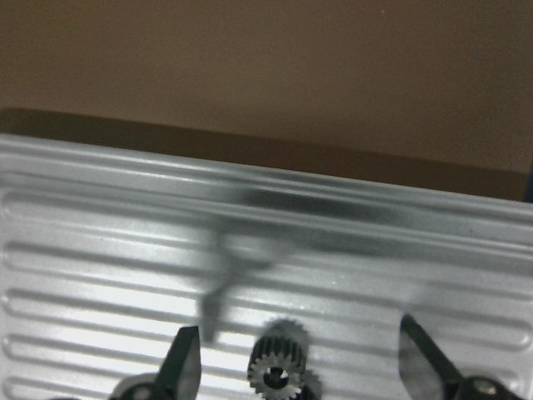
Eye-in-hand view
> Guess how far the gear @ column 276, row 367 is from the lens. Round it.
The camera is 6 inches from the gear @ column 276, row 367.
